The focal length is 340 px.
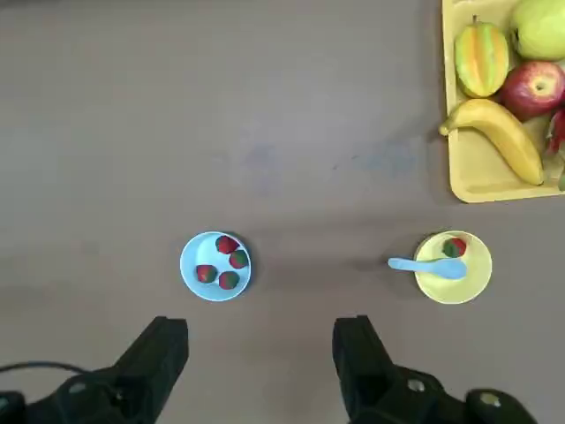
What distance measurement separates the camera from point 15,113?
0.60 metres

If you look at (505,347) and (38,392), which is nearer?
(505,347)

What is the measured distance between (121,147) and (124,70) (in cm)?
13.1

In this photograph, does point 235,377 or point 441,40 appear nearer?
point 441,40

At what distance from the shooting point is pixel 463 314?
1.942 feet

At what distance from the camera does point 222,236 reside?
0.58m

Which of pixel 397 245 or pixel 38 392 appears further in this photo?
pixel 38 392

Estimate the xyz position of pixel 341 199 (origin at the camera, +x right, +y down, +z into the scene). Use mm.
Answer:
(95, -28, 579)

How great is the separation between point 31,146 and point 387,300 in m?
0.69

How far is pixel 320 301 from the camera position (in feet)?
1.99

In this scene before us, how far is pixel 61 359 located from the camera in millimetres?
668

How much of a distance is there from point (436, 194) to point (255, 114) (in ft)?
1.08

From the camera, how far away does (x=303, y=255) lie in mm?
598

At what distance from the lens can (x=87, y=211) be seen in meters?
0.62

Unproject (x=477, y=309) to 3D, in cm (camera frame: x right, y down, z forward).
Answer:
(33.4, 16.3, 58.9)

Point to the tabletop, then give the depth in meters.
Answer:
(266, 176), 0.583 meters

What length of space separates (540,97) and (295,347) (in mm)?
547

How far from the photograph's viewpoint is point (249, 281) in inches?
24.04
